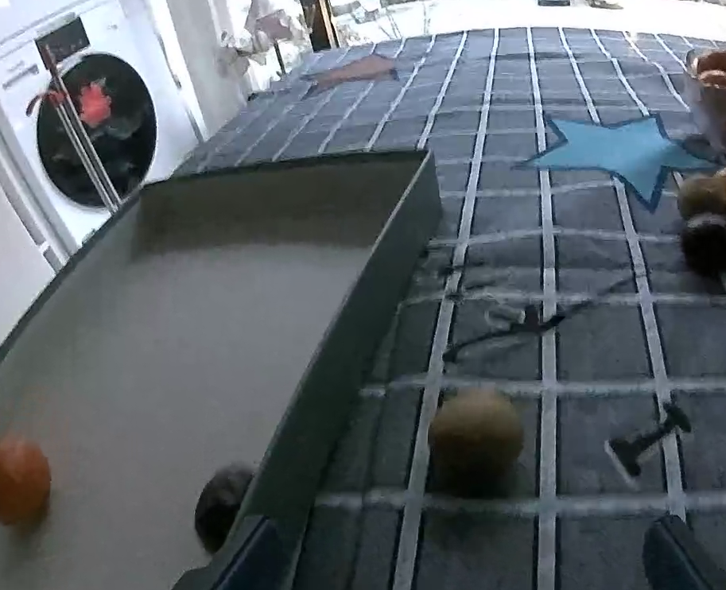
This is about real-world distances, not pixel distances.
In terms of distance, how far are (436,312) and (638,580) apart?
120 mm

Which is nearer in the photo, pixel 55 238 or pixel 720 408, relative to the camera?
pixel 720 408

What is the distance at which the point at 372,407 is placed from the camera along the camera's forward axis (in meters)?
0.16

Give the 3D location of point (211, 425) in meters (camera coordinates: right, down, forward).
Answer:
(-0.059, 0.047, 0.176)

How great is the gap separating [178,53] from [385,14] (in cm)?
89.0

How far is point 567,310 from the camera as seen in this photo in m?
0.17

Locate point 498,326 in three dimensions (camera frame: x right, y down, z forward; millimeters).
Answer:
(49, 11, 175)

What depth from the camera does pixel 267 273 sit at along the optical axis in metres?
0.24

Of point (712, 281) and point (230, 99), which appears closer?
point (712, 281)

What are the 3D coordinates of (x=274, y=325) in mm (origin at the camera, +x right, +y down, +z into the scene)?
(-38, 12, 209)

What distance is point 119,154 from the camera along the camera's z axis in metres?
1.37

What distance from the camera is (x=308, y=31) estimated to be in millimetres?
1590

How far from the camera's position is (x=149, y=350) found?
0.22m

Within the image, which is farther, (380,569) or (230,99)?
(230,99)

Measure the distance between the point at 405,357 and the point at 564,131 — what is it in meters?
0.21

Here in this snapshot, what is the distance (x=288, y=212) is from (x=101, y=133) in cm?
134.4

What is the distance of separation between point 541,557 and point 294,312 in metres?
0.14

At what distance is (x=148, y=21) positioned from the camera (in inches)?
58.48

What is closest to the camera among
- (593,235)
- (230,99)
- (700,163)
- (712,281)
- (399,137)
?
(712,281)

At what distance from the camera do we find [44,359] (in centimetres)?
24.6

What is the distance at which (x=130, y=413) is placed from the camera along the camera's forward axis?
19.4 centimetres

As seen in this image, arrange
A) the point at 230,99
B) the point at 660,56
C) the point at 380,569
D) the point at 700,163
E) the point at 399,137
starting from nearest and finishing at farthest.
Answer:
the point at 380,569
the point at 700,163
the point at 399,137
the point at 660,56
the point at 230,99

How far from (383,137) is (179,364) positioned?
215mm
